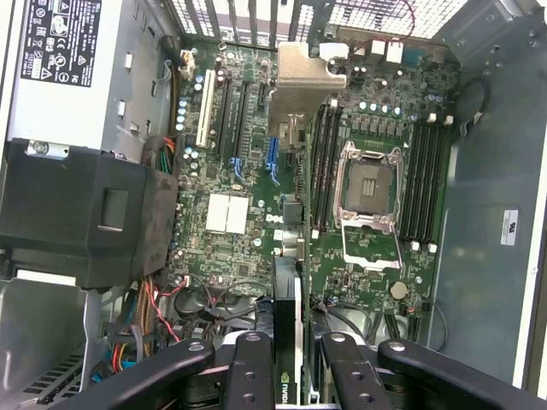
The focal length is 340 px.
distance from camera to the spot at pixel x=140, y=166: 268 millimeters
the spot at pixel x=369, y=212 depth value: 388 millimeters
deeper object, the spot at pixel x=147, y=239 vs the spot at pixel x=396, y=284: The spot at pixel x=396, y=284
camera depth of the spot at pixel x=167, y=162: 353 millimeters
direct distance the spot at pixel x=369, y=212–the spot at pixel x=101, y=28: 309 millimeters
